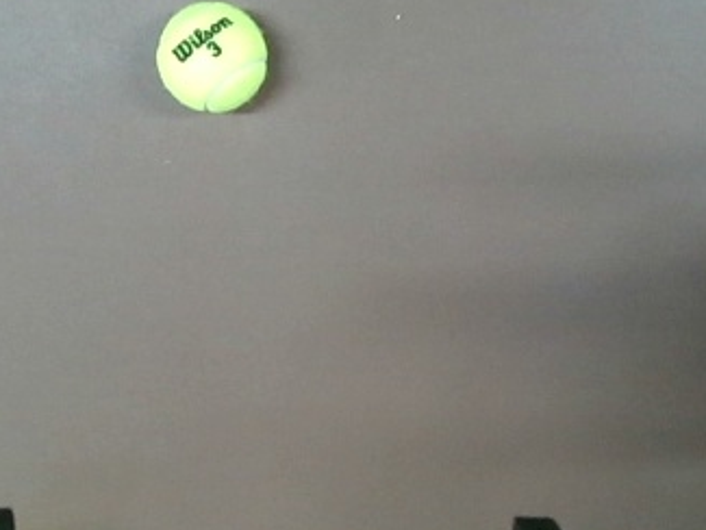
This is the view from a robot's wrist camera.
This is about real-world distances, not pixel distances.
- distance from point (472, 257) to point (274, 87)?
- 7.1 inches
- Along the viewing direction, how far away is point (379, 33)?
- 21.9 inches
- Depth to point (64, 300), please.
- 23.4 inches
- Can you tell how far point (472, 257) is from the camera?
- 23.3 inches
- Please report the distance between the lens and point (583, 53).
- 22.2 inches
- What depth would a depth sensor at the camera report for point (218, 133)?
- 22.4 inches
- Guess how far point (177, 431) is from the lens.
- 24.3 inches
